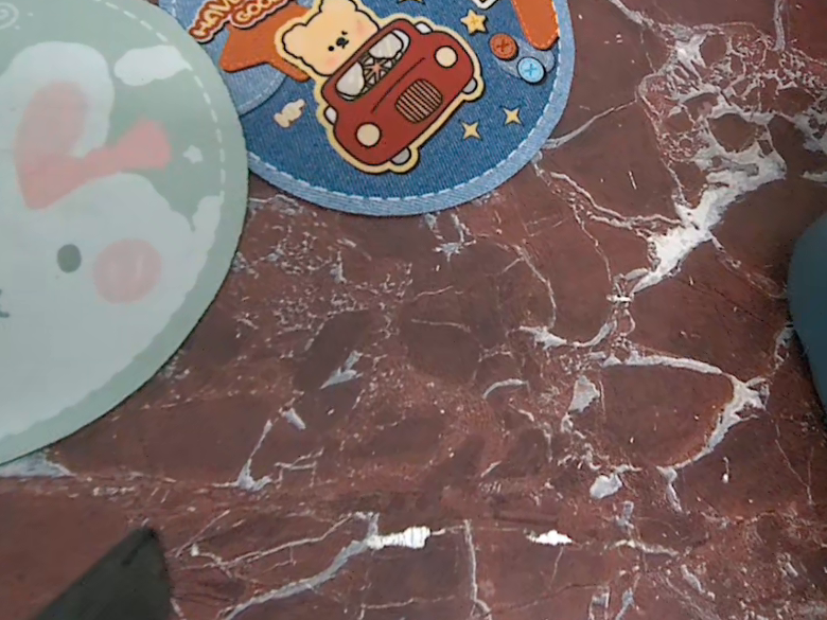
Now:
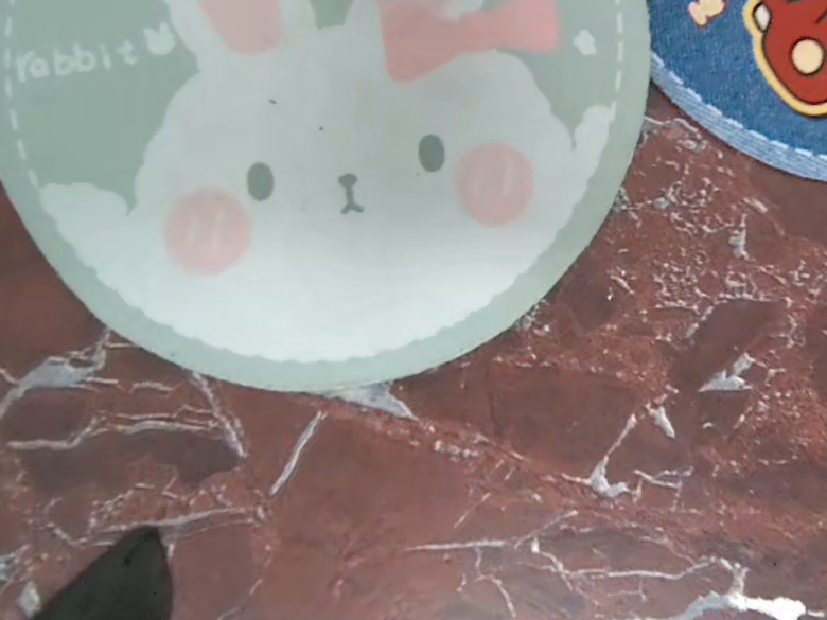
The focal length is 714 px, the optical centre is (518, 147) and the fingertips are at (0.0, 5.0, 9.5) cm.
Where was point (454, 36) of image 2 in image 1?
[82, 168]
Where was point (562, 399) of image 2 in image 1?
[206, 424]
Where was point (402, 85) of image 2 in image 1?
[38, 212]
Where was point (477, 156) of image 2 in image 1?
[110, 253]
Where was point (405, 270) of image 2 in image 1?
[51, 354]
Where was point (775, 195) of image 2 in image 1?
[360, 233]
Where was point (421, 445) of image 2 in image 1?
[80, 495]
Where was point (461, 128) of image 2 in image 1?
[94, 234]
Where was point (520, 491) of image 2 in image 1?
[176, 508]
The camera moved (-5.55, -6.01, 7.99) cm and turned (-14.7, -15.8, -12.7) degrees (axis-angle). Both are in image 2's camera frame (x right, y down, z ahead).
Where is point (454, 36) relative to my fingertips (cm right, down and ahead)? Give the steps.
Match in image 1: (82, 168)
Lens distortion: small
Without the rotation = (82, 168) rotated by (14.7, 15.8, 12.7) degrees = (331, -79)
Disparity in x = 331 − 454 = -123 px
Pixels from centre = 331 − 518 = -187 px
Depth = (focal length × move right − pixels from centre × move ahead) / disparity = (714 × (-5.55) − (-187) × 7.99) / (-123) = (-3962.7 − (-1494.13)) / (-123) = -2468.57 / (-123) = 20.1 cm
Right of the camera ≈ -1.8 cm
Down from the camera ≈ -2.9 cm
From the fingertips = (right, down, depth) − fingertips = (-1.8, -2.9, 20.1) − (0.0, 5.0, 9.5) = (-1.8, -7.9, 10.6) cm
Would closing now pinch that exact spot? no
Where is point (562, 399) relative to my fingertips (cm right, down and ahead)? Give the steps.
Match in image 1: (206, 424)
Lens distortion: small
Without the rotation = (206, 424) rotated by (14.7, 15.8, 12.7) degrees = (403, 171)
Disparity in y = 171 − 399 = -228 px
Pixels from centre = 171 − 147 = 24 px
Depth = (focal length × move down − pixels from centre × move ahead) / disparity = (714 × (-6.01) − 24 × 7.99) / (-228) = (-4291.14 − 191.76) / (-228) = -4482.9 / (-228) = 19.7 cm
Right of the camera ≈ 1.2 cm
Down from the camera ≈ 6.5 cm
From the fingertips = (right, down, depth) − fingertips = (1.2, 6.5, 19.7) − (0.0, 5.0, 9.5) = (1.2, 1.5, 10.2) cm
Would closing now pinch that exact spot? no
